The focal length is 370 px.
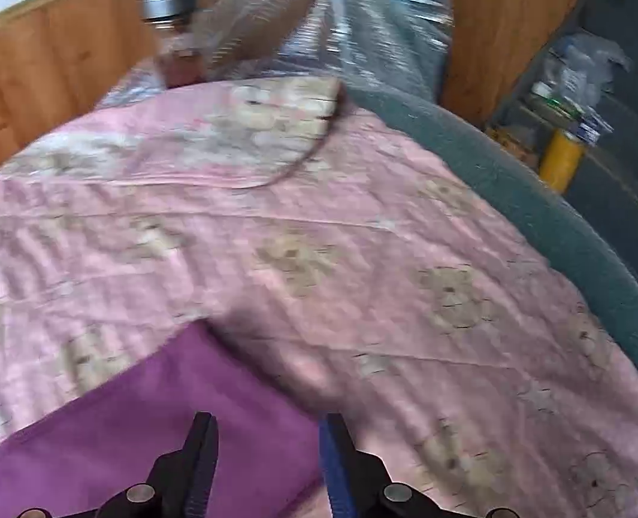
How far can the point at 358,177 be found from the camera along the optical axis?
1.152 feet

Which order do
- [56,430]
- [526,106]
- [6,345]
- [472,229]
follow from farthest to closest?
[526,106], [472,229], [6,345], [56,430]

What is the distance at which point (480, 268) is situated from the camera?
0.282m

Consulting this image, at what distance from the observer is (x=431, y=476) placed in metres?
0.174

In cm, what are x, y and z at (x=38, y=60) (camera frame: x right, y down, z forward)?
(-35.2, -29.6, 33.7)

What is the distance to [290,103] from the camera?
0.416 m

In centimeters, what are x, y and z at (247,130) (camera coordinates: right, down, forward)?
(-7.5, -14.7, 39.3)

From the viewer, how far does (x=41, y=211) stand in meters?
0.317

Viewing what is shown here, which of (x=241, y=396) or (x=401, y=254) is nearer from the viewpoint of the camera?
(x=241, y=396)

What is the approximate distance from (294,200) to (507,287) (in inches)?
7.65

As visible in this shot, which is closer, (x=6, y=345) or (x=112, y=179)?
(x=6, y=345)

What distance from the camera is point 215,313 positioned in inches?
9.48

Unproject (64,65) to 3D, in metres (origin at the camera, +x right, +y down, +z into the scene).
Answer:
(-0.327, -0.292, 0.368)

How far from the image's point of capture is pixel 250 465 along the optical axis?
17.0 cm

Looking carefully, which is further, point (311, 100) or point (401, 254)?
point (311, 100)

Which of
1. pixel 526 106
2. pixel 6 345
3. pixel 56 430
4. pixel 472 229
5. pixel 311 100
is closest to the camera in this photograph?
pixel 56 430

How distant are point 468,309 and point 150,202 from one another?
11.39 inches

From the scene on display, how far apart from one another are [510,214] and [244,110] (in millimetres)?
313

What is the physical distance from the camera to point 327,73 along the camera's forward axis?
1.728 feet

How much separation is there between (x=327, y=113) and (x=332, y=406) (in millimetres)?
326

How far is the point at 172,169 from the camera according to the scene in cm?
34.9

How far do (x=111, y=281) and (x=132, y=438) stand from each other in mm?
132

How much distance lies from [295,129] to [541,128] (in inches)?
35.91
